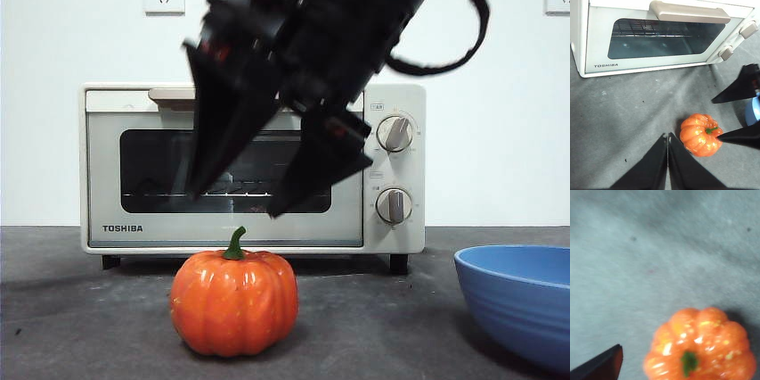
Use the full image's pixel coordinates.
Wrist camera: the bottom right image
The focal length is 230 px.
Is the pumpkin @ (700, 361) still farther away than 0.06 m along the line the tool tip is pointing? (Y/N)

N

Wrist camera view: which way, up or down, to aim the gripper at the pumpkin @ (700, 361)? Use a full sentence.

In the wrist camera image, pointing straight at the pumpkin @ (700, 361) requires the gripper to move down.

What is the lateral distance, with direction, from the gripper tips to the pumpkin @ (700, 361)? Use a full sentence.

Centering the tool tip on the pumpkin @ (700, 361) calls for a sideways translation of 0.003 m to the right.

